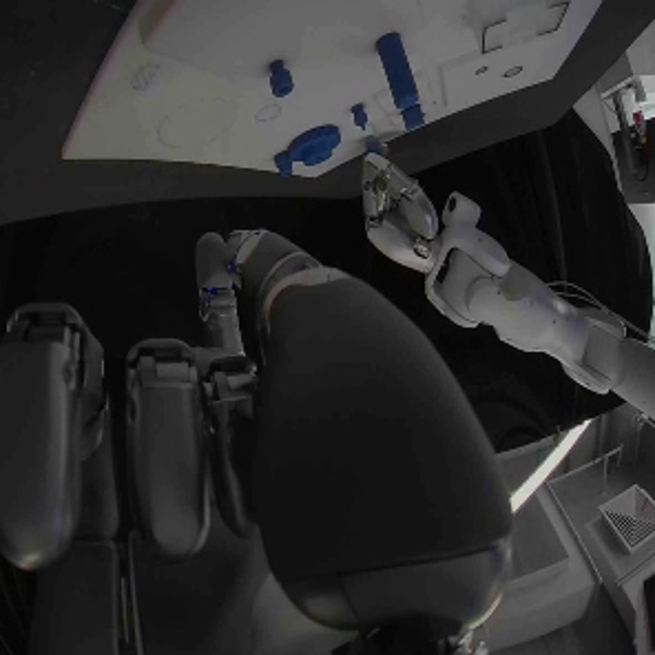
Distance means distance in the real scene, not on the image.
Prompt: dist pixel (237, 56) to pixel (313, 3)? A rough figure will do.
Response: 2 inches

Prompt: Farther one, pixel (492, 173) or pixel (237, 56)?
Response: Pixel (492, 173)

Prompt: How far does the camera sit from pixel (248, 7)? A rough figure will do.
Response: 4 inches

